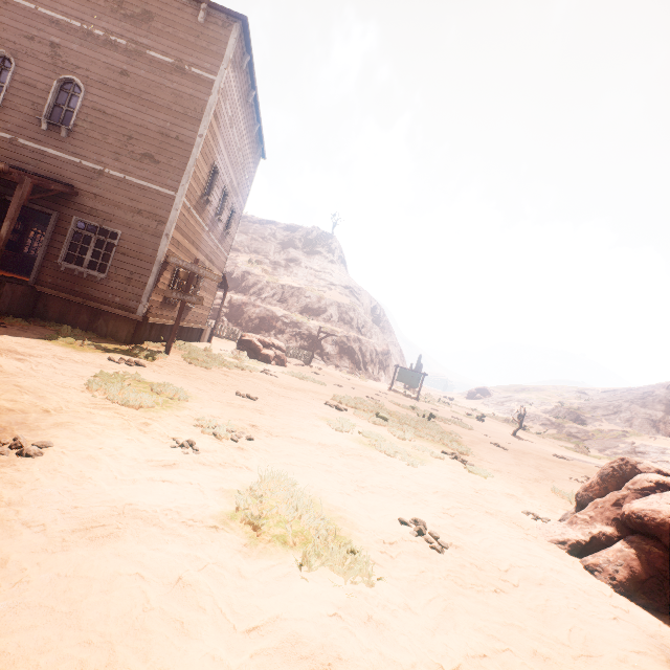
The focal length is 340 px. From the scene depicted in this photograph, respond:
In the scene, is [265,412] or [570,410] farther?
[570,410]

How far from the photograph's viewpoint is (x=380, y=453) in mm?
7250

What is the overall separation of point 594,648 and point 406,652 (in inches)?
78.9

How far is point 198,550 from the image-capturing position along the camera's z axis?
2.66m

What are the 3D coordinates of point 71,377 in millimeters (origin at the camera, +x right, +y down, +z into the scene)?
(-4685, 754, 5961)

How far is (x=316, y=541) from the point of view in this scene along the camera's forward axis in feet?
10.2

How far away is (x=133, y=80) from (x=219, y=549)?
1355 cm

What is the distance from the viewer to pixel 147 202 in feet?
34.4

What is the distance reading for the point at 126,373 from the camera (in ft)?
23.8

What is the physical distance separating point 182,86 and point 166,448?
11.7 metres

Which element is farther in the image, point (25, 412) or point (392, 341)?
point (392, 341)

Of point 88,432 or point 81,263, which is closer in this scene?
point 88,432

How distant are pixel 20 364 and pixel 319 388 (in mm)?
10049

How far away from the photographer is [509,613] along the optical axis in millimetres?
3049

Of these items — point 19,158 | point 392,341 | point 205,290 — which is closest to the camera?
point 19,158

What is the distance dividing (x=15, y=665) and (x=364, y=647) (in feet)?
6.18

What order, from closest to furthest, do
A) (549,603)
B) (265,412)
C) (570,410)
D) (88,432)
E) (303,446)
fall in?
(549,603) < (88,432) < (303,446) < (265,412) < (570,410)

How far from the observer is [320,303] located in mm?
34219

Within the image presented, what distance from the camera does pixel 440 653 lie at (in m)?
2.35

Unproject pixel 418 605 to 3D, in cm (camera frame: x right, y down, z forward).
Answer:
(69, 223, 276)

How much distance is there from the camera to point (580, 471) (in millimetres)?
13070

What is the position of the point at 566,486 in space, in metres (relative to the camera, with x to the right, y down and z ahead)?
(7.02, 4.58, 10.14)

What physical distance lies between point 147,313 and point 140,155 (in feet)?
16.2
